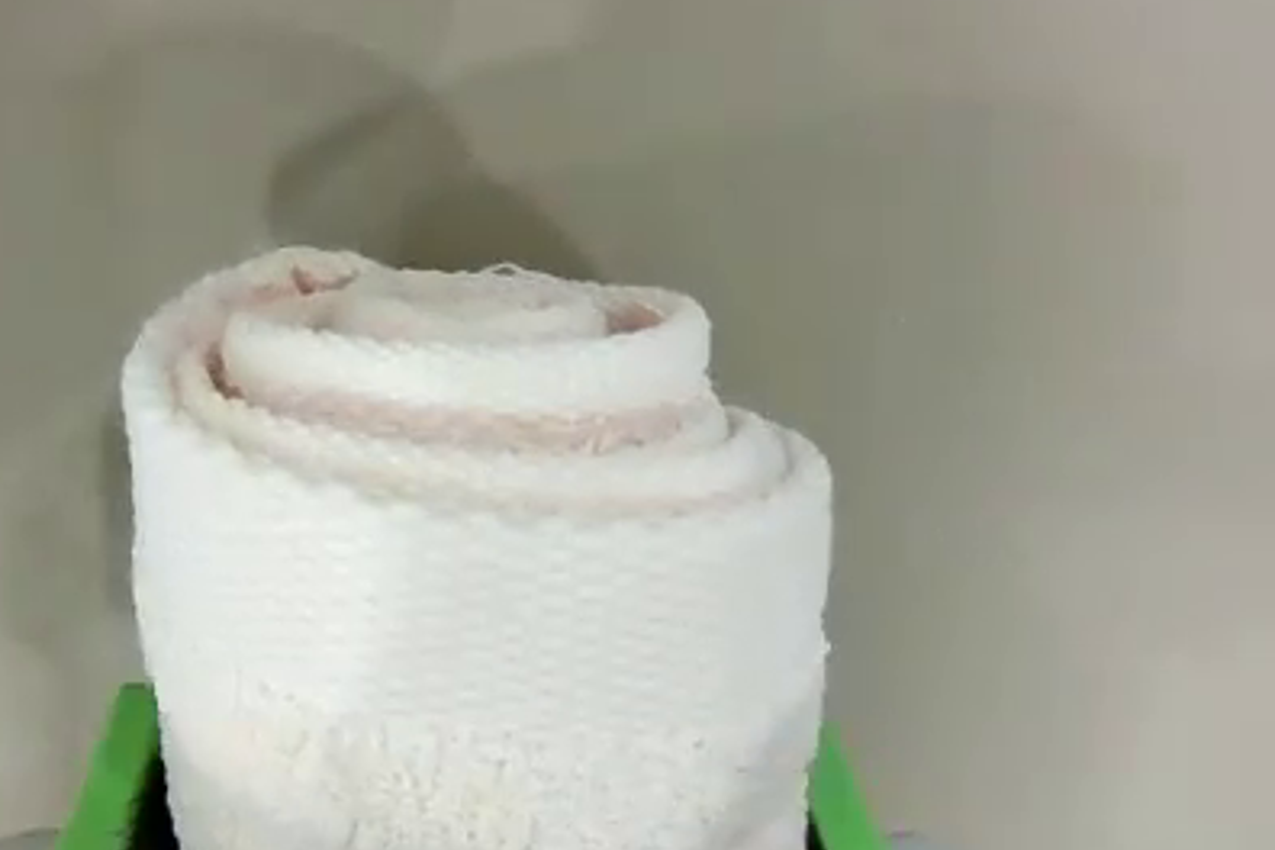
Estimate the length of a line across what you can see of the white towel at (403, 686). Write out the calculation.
Physical size ≈ 5.8 cm
Opposite edges: (156, 682), (819, 695)
Size in the image = √((819 − 156)² + (695 − 682)²) = 663 px
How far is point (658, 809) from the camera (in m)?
0.088
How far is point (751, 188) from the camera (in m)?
0.149
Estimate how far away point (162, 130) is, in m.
0.145
